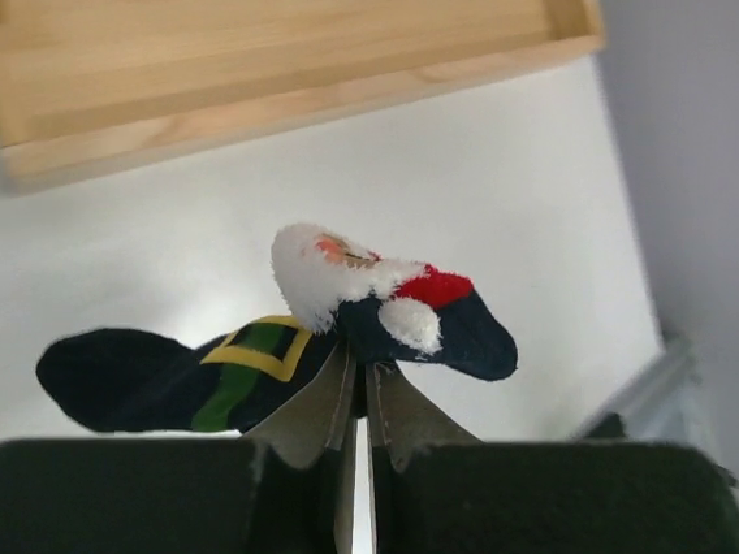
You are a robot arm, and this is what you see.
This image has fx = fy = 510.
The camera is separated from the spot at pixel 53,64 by 30.7 centimeters.
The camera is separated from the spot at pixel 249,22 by 37.9 centimeters.
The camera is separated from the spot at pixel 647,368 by 67.2 centimeters.
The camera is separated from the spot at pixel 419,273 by 15.1 centimeters.
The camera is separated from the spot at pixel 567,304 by 58.0 centimeters.
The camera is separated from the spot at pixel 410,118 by 46.4 centimeters.
